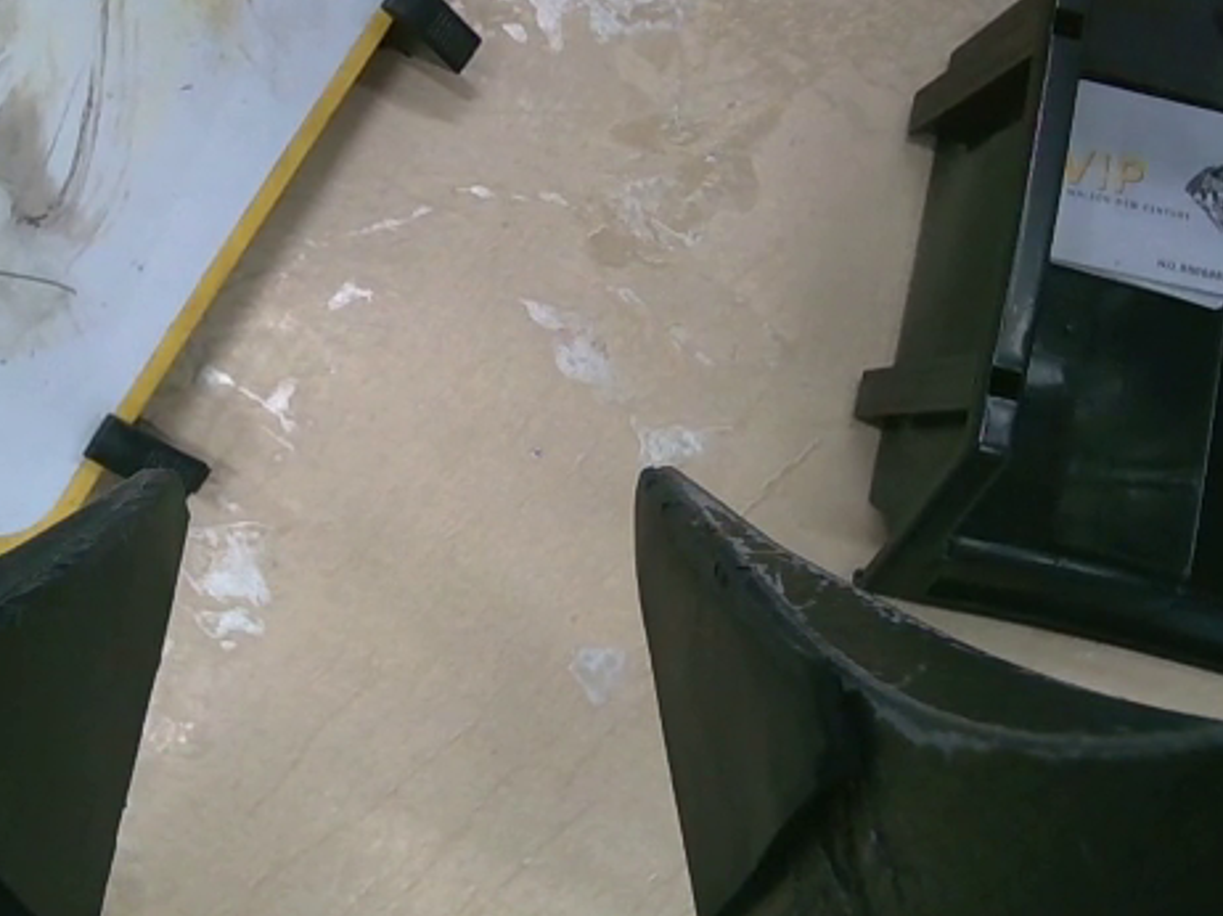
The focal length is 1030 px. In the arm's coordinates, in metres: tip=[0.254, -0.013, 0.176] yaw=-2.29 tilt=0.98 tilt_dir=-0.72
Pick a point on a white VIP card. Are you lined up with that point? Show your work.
White VIP card: at (1166, 176)
Spot straight below the gripper: (427, 484)
Error right in the picture: about 0.227 m
Error up in the picture: about 0.093 m
Picture right, in the arm's axes = (cos(yaw), sin(yaw)) = (cos(-2.29), sin(-2.29)) = (-0.659, -0.752)
Picture up, in the arm's axes = (-sin(yaw), cos(yaw)) = (0.752, -0.659)
Move = error right * picture right + error up * picture up = 0.227 * (-0.659, -0.752) + 0.093 * (0.752, -0.659) = (-0.080, -0.232) m
Goal = tip + move = (0.254, -0.013) + (-0.080, -0.232) = (0.174, -0.245) m
Length of the move = sqrt((-0.080)^2 + (-0.232)^2) = 0.245 m
Lined up (within 0.02 m)? 0.245 >= 0.02, so no
